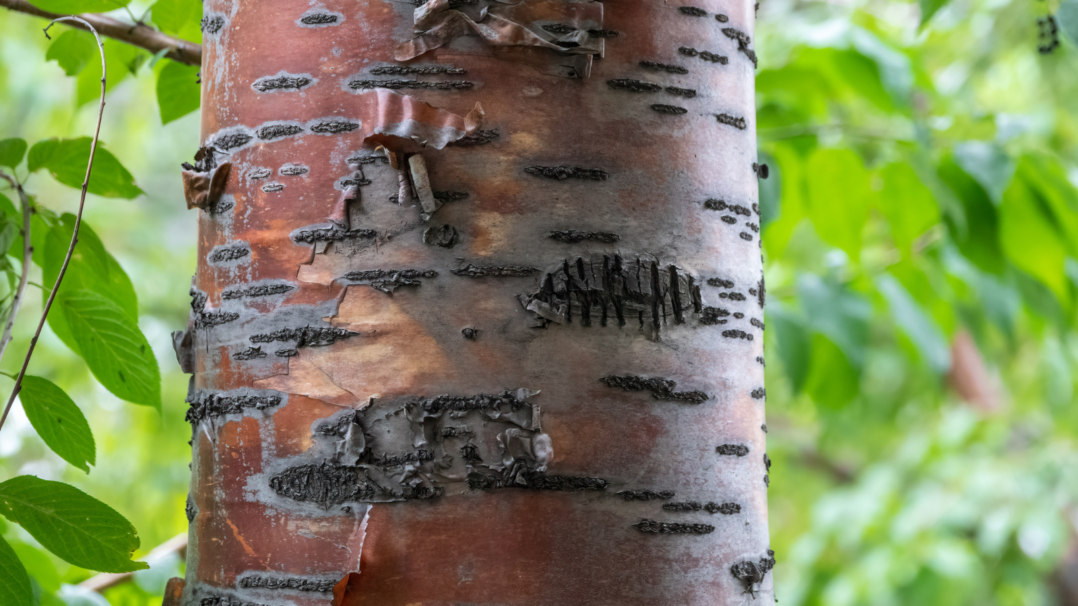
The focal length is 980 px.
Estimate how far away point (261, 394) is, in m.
0.30
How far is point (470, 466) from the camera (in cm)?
28.0
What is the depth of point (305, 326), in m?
0.29
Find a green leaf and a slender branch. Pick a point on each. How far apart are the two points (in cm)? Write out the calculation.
Green leaf: pixel (112, 346), depth: about 37.4 cm
Slender branch: pixel (125, 577), depth: about 51.4 cm
Gap in the image plane: about 13.8 cm
Depth gap = 51.4 - 37.4 = 14.0 cm
Distance = sqrt(gap in the image plane^2 + depth gap^2) = sqrt(13.8^2 + 14.0^2) = 19.7 cm
